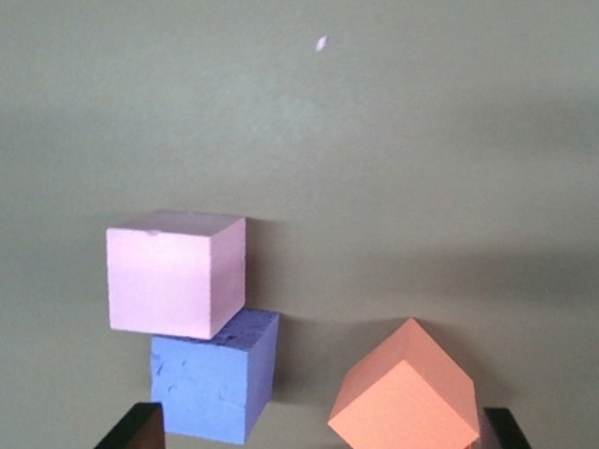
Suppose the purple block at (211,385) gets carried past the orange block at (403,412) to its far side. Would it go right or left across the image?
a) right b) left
a) right

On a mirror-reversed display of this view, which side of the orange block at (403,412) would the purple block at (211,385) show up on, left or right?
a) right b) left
a) right

